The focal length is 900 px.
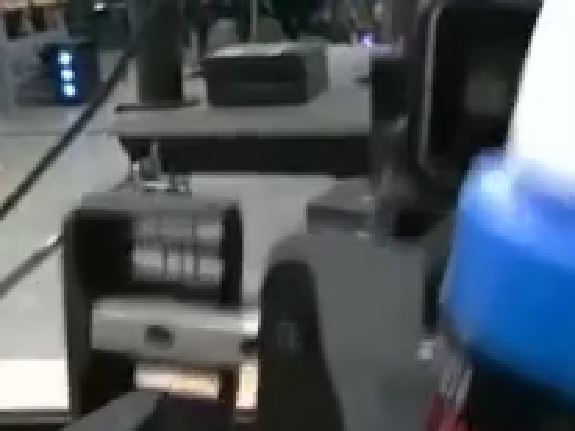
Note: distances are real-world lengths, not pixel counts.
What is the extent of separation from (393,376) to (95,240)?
0.074 metres

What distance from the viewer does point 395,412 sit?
0.140 meters

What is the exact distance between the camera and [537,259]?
3.17 inches

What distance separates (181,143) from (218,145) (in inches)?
1.58

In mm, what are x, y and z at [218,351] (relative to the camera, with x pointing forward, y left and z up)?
(191, 14, -29)

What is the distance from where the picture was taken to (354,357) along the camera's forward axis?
0.494ft

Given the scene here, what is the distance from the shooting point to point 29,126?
5.533 meters

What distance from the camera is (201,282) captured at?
192mm

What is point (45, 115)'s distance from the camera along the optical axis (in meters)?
5.691

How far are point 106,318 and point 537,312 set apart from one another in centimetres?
12.9

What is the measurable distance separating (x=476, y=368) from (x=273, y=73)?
86.7 cm

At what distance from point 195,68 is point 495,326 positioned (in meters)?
0.938

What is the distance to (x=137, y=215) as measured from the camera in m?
0.186

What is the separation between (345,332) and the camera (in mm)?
155

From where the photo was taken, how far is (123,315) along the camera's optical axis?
7.62 inches

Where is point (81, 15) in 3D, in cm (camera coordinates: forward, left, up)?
(559.8, 122.7, 120.1)

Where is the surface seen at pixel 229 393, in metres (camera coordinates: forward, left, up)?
(0.200, 0.013, -0.040)
